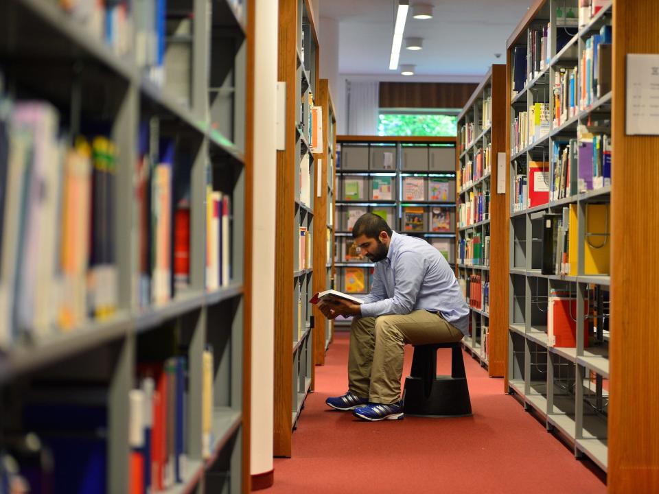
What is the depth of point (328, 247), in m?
7.746
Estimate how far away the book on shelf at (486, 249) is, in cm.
671.1
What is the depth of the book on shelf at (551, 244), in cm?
408.2
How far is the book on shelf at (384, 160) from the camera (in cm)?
982.8
